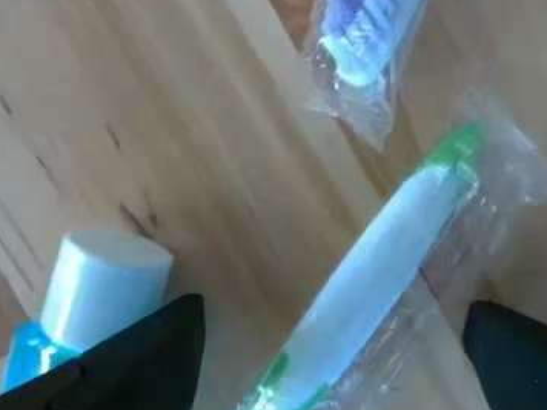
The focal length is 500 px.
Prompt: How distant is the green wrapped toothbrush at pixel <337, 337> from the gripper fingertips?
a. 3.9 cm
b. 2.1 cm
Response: b

